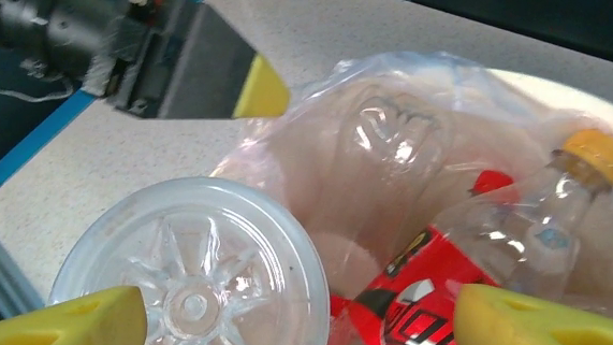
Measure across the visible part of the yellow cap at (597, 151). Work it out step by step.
True span ≈ 1.7 cm
Edges: (589, 163), (610, 134)
Apparent span = √((610 − 589)² + (163 − 134)²) = 36 px
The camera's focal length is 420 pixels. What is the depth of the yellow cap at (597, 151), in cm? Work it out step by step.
Distance from the camera = focal length × true span / apparent span = 420 × 1.7 / 36 = 19.8 cm
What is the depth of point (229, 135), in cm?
63.7
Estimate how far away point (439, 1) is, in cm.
66.6
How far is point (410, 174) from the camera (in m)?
0.237
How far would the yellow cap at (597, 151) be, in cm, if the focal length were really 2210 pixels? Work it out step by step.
Distance from the camera = focal length × true span / apparent span = 2210 × 1.7 / 36 = 104.4 cm
